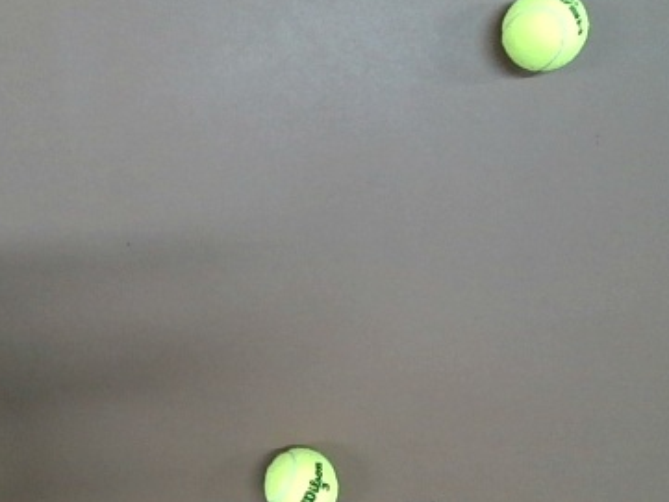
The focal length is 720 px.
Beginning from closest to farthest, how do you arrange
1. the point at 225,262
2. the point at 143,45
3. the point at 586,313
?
the point at 143,45 < the point at 225,262 < the point at 586,313

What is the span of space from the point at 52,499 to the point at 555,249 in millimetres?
535

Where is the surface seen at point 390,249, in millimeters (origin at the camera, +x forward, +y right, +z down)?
(668, 49, -2)

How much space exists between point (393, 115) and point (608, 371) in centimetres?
32.0

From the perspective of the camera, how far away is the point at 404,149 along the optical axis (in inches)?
25.70

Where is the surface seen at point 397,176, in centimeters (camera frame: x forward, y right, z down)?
(65.7, 5.5, -6.6)

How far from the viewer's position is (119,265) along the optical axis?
639mm

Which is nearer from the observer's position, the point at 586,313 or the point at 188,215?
the point at 188,215

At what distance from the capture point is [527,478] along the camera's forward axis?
28.54 inches

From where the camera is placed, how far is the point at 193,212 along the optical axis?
0.639 m

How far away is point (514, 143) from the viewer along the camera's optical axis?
2.181 feet

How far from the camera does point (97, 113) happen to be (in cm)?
61.3

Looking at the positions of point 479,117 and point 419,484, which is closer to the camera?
point 479,117

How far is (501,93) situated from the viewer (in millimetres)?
655

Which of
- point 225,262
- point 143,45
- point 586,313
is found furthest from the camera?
point 586,313

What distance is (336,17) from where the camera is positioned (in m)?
0.625

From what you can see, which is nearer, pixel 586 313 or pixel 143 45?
pixel 143 45

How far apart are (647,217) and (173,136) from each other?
437mm

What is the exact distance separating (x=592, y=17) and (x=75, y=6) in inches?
17.62

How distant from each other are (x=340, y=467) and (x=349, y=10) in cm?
42.5

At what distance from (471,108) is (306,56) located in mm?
153

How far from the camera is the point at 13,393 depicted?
2.124 ft

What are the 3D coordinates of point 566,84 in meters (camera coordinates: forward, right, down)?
(0.661, 0.201, -0.147)
